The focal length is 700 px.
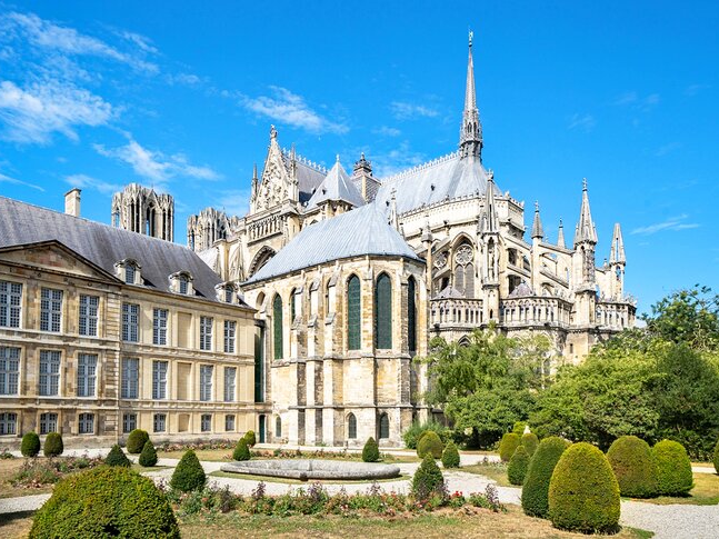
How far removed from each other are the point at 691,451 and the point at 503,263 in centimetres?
2557

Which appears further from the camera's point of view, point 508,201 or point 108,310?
point 508,201

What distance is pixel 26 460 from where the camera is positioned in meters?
26.2

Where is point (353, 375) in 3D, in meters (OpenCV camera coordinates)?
(-0.34, 6.50, 43.45)

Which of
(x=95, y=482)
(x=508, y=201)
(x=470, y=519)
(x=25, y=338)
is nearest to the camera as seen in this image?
(x=95, y=482)

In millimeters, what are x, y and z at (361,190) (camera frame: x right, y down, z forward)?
(239, -8213, 73387)

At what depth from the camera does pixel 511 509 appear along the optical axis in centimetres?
1724

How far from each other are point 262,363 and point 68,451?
17.8 meters

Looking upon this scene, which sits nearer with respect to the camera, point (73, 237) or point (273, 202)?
point (73, 237)

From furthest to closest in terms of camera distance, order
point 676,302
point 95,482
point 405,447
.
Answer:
point 676,302 → point 405,447 → point 95,482

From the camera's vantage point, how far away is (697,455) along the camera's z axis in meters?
32.2

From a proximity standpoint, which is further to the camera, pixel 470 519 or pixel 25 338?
pixel 25 338

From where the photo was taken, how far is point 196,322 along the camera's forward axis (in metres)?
44.3

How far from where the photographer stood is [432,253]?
59038 millimetres

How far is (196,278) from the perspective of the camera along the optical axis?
46.4m

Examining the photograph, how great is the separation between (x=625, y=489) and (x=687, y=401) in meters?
12.9

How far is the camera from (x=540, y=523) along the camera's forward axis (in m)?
15.4

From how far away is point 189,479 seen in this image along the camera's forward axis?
18.6m

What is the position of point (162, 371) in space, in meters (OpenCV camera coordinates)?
(-11.62, 6.04, 41.91)

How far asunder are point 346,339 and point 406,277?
5.44 m

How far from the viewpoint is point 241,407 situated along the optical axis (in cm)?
4671

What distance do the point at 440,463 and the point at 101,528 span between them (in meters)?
22.8

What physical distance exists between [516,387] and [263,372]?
20.0m
